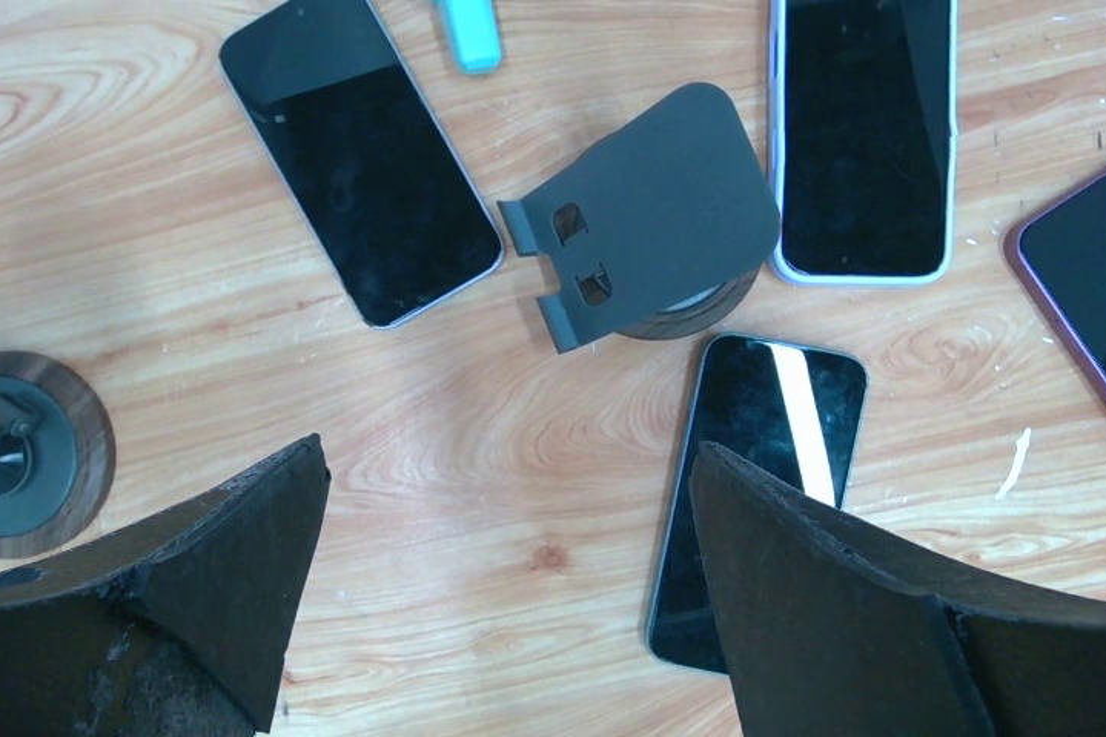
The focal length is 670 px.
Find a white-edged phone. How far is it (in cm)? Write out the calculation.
Location: (862, 52)
Edge pixels: (770, 142), (954, 142)
Size in the image = 954 − 770 = 184 px
Actual size ≈ 7.8 cm
Distance from the camera = focal length × actual size ÷ size in the image = 670 × 7.8 ÷ 184 = 28.4 cm
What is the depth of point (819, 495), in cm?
28.3
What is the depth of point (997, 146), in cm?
28.7
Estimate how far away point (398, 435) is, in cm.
29.7
